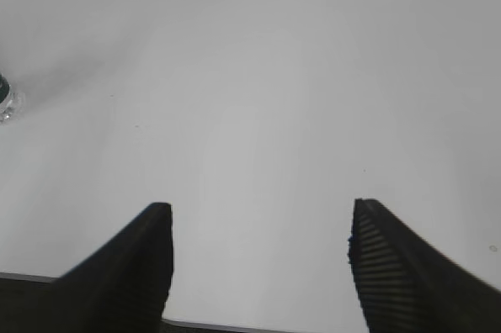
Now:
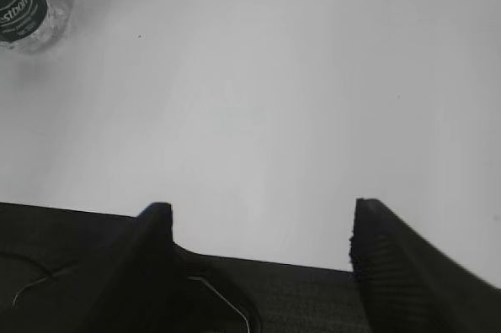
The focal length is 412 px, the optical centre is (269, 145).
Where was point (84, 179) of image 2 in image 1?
[60, 246]
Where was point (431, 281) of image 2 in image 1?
on the gripper
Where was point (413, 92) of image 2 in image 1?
[372, 168]
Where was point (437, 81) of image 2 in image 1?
[392, 159]
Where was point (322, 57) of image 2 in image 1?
[291, 141]
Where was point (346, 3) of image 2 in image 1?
[310, 103]
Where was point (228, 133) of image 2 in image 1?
[206, 202]
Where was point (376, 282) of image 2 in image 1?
on the gripper
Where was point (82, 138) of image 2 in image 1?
[64, 209]
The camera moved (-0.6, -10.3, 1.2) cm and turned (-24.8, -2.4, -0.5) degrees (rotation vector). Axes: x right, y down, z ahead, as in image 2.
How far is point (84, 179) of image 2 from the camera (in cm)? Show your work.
Match in image 1: (60, 246)
Lens distortion: small
Without the rotation = (60, 246) rotated by (24.8, 2.4, 0.5) degrees = (83, 63)
Shift in y = 63 - 179 = -116 px
Pixels from centre = 63 - 145 = -82 px
Depth = (focal length · move down - pixels from centre · move ahead) / shift = (412 · (-10.3) - (-82) · 1.2) / (-116) = (-4243.6 - (-98.4)) / (-116) = -4145.2 / (-116) = 35.7 cm
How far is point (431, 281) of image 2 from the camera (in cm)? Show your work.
Match in image 1: it moves with the camera, so can't triangulate
Estimated depth ≈ 7.7 cm
